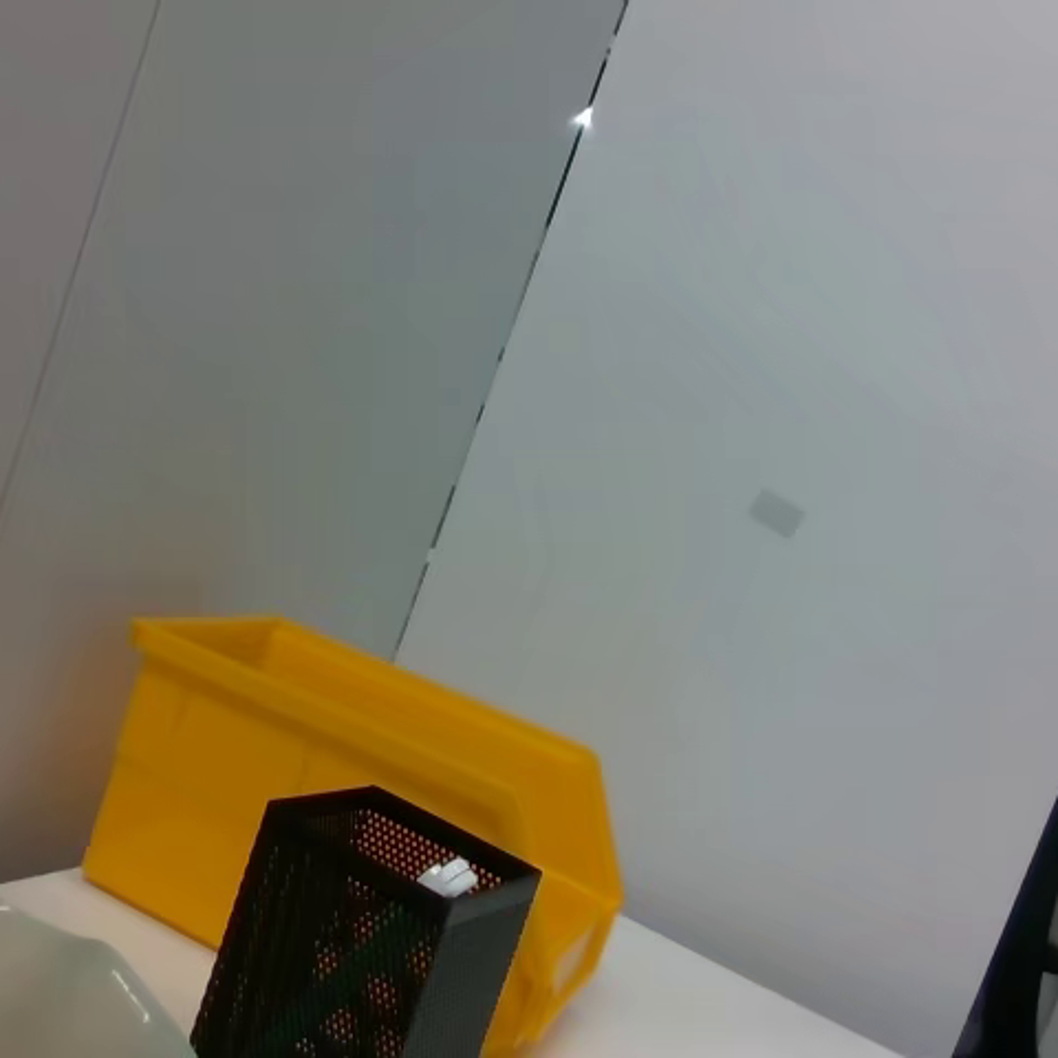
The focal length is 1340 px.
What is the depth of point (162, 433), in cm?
61.3
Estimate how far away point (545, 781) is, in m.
0.64
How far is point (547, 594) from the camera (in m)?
0.87
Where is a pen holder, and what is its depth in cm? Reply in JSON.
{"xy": [351, 957], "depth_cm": 41.0}
